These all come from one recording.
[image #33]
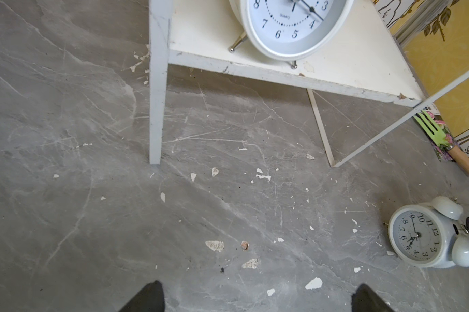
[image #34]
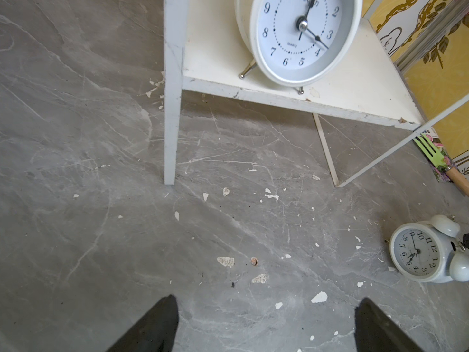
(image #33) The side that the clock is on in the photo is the right.
